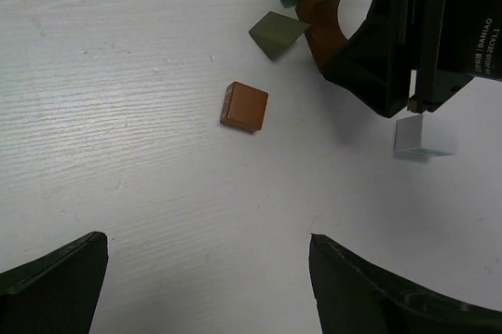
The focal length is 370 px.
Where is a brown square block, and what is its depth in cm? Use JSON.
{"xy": [243, 111], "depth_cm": 27.2}
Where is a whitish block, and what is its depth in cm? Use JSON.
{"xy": [427, 136], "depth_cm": 31.5}
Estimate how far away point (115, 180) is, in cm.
25.5
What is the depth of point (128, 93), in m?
0.256
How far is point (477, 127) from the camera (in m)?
0.377
